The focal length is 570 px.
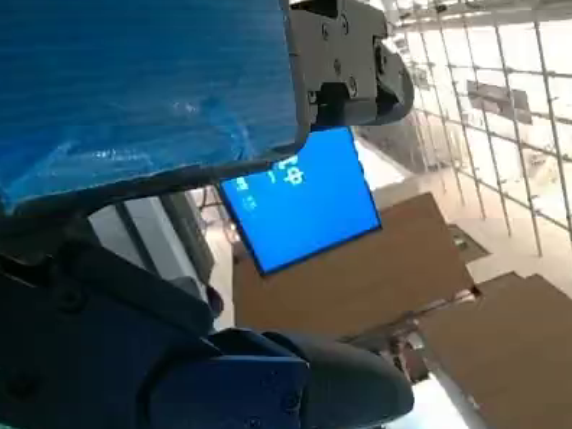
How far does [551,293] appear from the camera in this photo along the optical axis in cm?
342.6

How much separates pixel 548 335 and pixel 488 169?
7.910 feet

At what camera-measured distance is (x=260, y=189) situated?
1.345 m

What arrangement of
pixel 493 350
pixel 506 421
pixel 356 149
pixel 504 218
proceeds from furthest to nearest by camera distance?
1. pixel 504 218
2. pixel 493 350
3. pixel 506 421
4. pixel 356 149

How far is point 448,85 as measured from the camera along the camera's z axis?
5.326 meters

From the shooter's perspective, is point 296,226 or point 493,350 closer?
point 296,226

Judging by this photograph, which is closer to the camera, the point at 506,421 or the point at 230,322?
the point at 230,322

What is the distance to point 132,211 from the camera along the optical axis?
1.183 m

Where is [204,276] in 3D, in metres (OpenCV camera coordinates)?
(-0.189, 0.146, 1.322)

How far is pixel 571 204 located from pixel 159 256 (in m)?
3.717

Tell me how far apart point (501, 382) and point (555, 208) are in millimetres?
2000

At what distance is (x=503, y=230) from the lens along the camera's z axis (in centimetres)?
501.4

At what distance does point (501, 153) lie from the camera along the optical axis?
4908 millimetres

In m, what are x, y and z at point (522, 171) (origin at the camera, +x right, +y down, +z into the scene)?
(1.942, -0.354, 4.617)

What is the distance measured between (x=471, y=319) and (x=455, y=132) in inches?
96.32

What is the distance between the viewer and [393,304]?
437.2 centimetres

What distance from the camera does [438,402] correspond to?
3.342 meters

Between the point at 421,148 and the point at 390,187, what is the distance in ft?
1.776

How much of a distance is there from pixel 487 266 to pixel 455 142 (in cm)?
134.0

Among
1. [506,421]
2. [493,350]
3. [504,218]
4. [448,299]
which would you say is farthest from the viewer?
[504,218]

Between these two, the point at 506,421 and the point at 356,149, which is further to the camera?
the point at 506,421

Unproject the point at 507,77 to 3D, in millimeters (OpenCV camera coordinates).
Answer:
(1661, -1022, 4267)

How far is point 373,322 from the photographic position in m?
4.306
